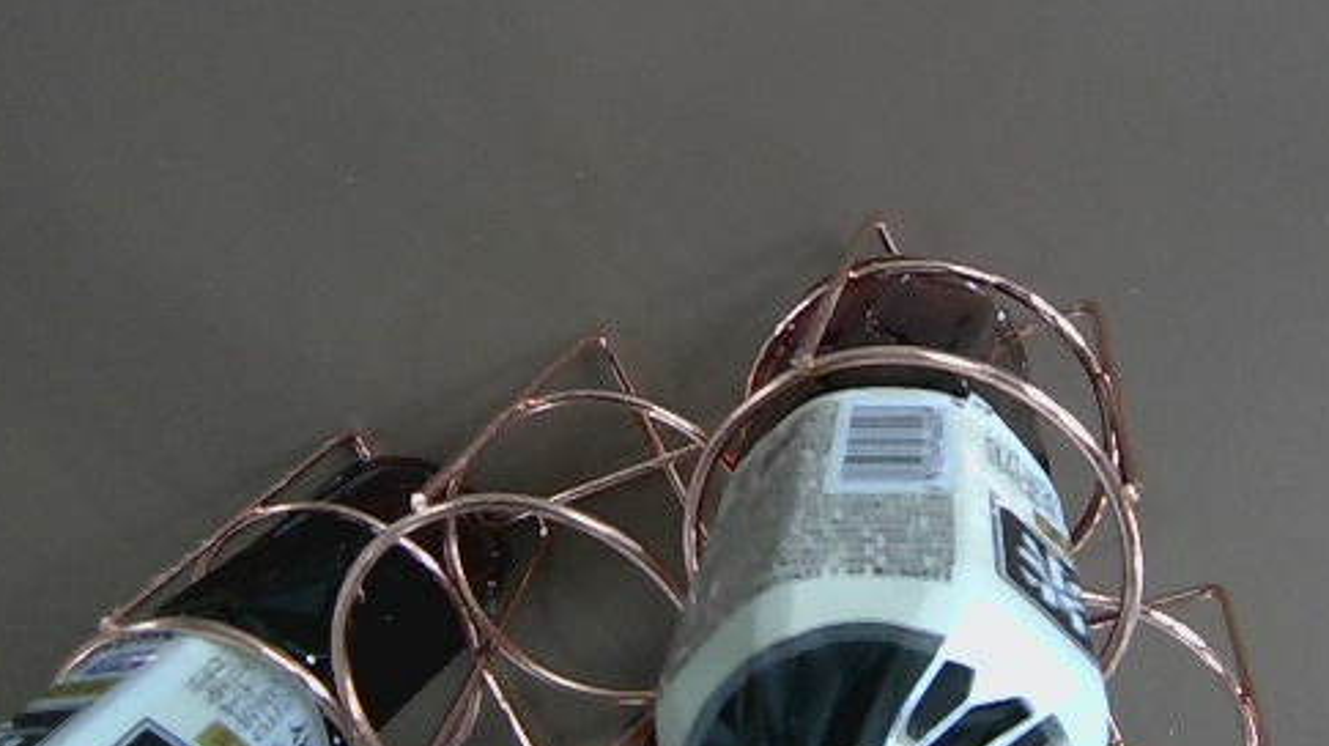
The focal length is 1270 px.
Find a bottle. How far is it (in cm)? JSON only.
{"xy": [889, 708], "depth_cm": 16.7}
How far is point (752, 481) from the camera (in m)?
0.232
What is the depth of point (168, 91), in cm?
36.1
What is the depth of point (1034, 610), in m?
0.184
